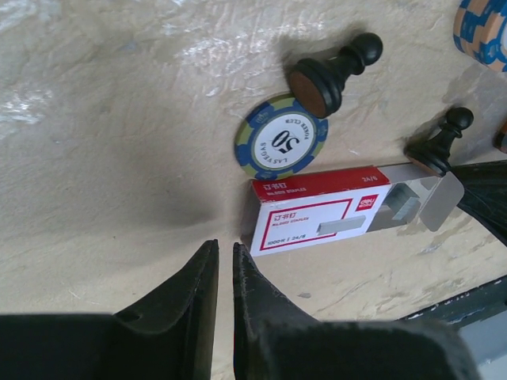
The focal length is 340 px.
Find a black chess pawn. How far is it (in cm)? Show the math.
Location: (316, 78)
Edge pixels: (302, 104), (357, 36)
Size in pixels = √((357 − 302)² + (104 − 36)²) = 87 px
Real size ≈ 2.9 cm
Depth = focal length × real size / size in pixels = 340 × 2.9 / 87 = 11.3 cm
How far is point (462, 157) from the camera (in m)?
0.194
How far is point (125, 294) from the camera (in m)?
0.175
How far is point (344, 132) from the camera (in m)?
0.148
